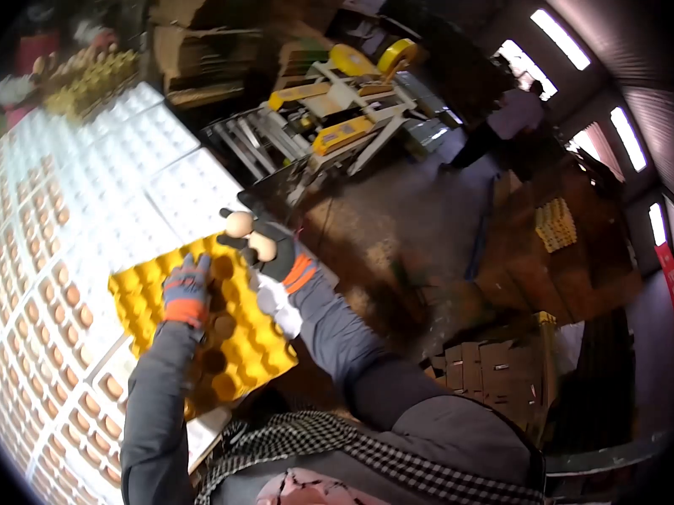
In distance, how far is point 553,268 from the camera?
147.6cm

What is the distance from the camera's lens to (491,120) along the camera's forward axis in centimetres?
215.8

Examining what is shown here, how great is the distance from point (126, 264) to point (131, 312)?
11.6cm

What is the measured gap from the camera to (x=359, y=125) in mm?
1042

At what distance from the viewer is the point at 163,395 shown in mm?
230

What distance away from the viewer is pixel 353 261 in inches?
63.90

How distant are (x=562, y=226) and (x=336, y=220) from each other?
178.3 cm

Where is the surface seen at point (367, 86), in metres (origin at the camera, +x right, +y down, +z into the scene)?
(0.130, -0.723, 0.955)

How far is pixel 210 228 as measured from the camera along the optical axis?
0.511 metres

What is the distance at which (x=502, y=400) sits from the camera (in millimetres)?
962

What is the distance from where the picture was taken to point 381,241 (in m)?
1.792

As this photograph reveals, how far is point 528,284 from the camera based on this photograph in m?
1.564

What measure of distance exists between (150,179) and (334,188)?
1418mm

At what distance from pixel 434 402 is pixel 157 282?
485mm

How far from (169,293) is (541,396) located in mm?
1487

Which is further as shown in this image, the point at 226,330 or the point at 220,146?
the point at 220,146

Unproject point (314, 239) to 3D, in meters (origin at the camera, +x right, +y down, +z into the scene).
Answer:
(-0.128, -0.073, 1.481)

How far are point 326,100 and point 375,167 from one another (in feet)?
3.314

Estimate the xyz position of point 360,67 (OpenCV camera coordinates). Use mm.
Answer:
(111, -895, 1015)
